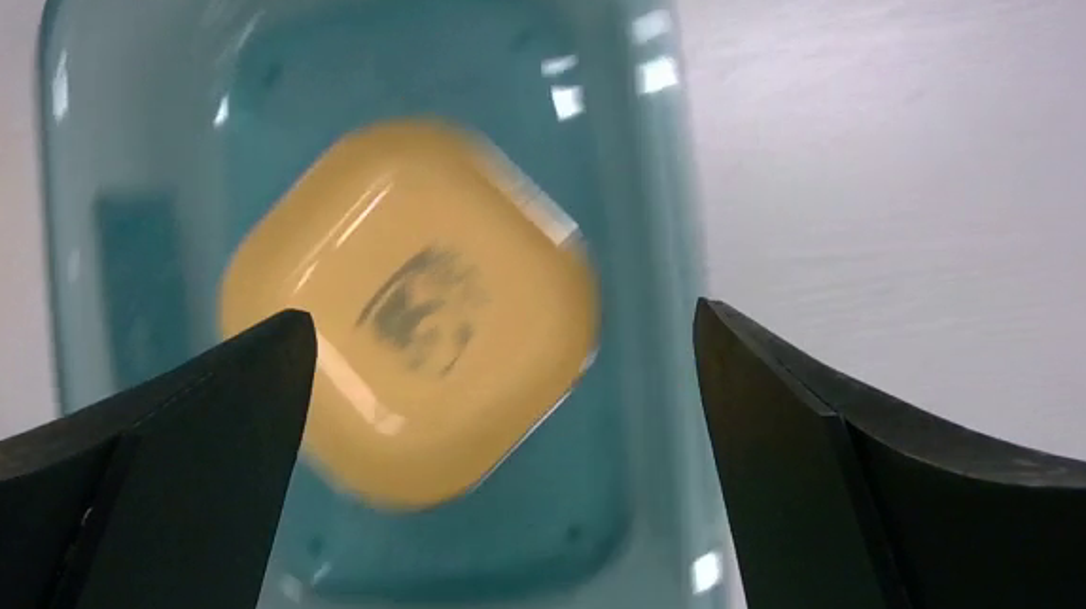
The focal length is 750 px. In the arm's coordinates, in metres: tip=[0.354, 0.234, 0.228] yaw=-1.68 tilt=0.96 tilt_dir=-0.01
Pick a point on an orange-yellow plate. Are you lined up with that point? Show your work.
Orange-yellow plate: pixel (443, 282)
Where the gripper would land, going straight down: (566, 304)
Offset right in the picture ~ -0.052 m
Offset up in the picture ~ 0.008 m
Picture right, in the arm's axes = (cos(yaw), sin(yaw)) = (cos(-1.68), sin(-1.68)) = (-0.109, -0.994)
Picture up, in the arm's axes = (-sin(yaw), cos(yaw)) = (0.994, -0.109)
Move = offset right * picture right + offset up * picture up = -0.052 * (-0.109, -0.994) + 0.008 * (0.994, -0.109) = (0.014, 0.051) m
Goal = tip + move = (0.354, 0.234) + (0.014, 0.051) = (0.368, 0.285) m
Distance to move = sqrt(0.014**2 + 0.051**2) = 0.053 m
Lined up (within 0.02 m)? 0.053 >= 0.02, so no
